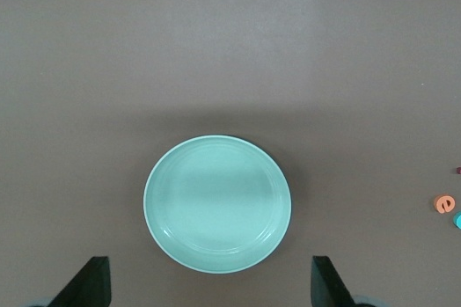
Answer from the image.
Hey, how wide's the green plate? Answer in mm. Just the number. 196
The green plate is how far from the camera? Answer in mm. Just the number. 472
